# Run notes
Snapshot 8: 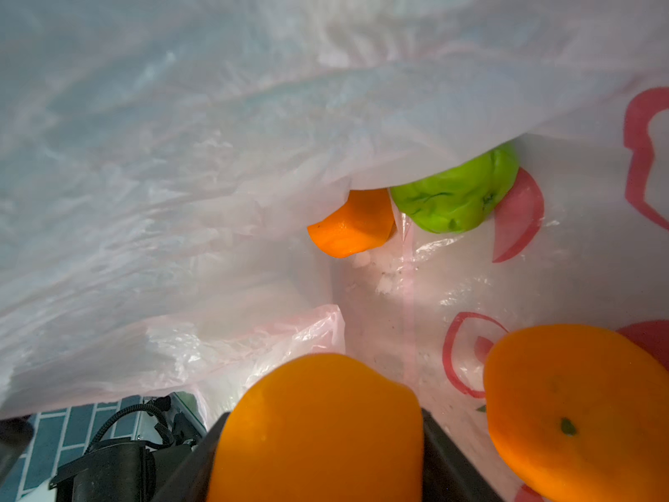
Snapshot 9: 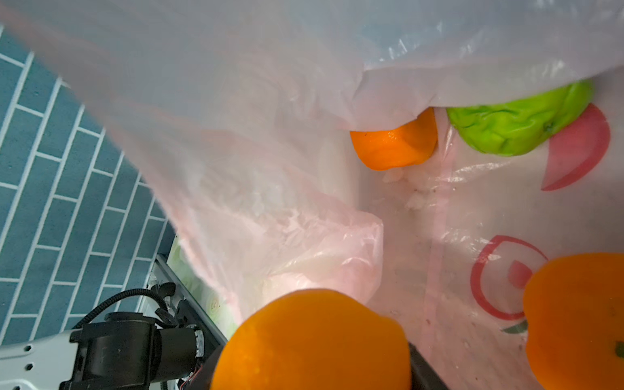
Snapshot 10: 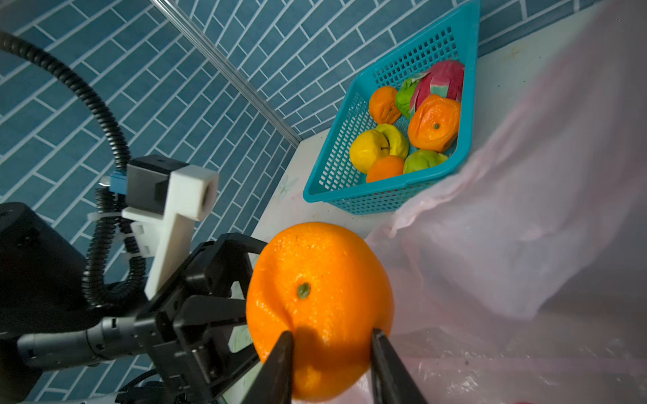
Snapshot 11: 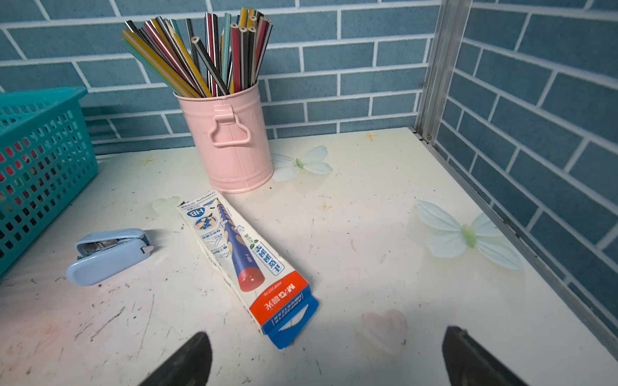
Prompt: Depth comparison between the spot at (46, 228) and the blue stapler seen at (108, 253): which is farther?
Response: The spot at (46, 228)

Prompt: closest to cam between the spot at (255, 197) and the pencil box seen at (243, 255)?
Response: The pencil box seen at (243, 255)

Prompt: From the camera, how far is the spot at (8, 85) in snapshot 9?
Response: 45.5 cm

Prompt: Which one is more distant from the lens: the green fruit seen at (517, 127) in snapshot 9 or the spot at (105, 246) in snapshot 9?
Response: The spot at (105, 246) in snapshot 9

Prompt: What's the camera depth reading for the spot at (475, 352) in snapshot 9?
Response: 18.3 cm

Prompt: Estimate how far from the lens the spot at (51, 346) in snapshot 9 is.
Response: 27.3 cm

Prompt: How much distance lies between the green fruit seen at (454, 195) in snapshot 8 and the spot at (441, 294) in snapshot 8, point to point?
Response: 7.1 cm

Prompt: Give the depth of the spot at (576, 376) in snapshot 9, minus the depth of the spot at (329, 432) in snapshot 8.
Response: 5.2 cm

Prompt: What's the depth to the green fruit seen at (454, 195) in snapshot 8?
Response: 17.6 cm

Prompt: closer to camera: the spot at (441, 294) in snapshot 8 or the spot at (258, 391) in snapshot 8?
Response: The spot at (258, 391) in snapshot 8

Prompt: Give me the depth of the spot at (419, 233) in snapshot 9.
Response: 23.0 cm

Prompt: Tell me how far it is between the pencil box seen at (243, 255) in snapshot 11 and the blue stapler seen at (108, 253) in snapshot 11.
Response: 12.4 cm

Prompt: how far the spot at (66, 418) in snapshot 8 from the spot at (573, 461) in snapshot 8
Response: 75.5 cm

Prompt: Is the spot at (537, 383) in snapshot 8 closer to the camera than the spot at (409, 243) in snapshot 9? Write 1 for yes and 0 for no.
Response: 1

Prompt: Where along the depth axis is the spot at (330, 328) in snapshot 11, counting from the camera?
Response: 18.4 cm

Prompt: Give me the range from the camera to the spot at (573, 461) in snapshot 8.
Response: 11.4 cm

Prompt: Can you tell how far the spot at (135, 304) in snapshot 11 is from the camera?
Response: 21.5 cm

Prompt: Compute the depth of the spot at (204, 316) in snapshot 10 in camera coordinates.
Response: 13.9 cm

